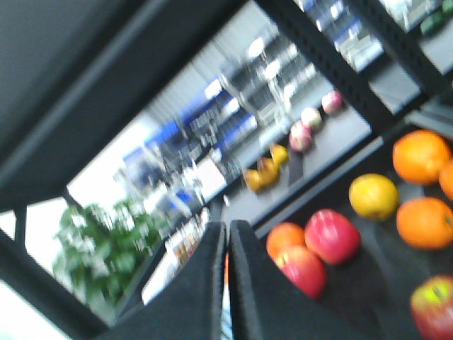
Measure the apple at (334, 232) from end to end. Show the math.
Real size ≈ 7.8 cm
Endpoints: (318, 254), (346, 218)
Apparent size = √((346 - 318)² + (254 - 218)²) = 46 px
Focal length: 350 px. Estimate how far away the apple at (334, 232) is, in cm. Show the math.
Depth = focal length · real size / apparent size = 350 · 7.8 / 46 = 59.3 cm
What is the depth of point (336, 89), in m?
0.796
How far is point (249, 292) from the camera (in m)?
0.078
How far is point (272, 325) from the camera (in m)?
0.063
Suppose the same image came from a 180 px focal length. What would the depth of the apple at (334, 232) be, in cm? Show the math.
Depth = focal length · real size / apparent size = 180 · 7.8 / 46 = 30.5 cm
